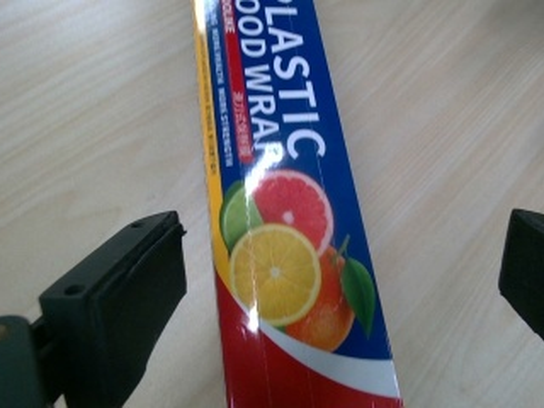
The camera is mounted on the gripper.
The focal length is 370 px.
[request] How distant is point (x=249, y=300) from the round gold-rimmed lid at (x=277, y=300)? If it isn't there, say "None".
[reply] None
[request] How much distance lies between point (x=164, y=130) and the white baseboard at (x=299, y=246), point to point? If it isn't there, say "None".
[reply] None
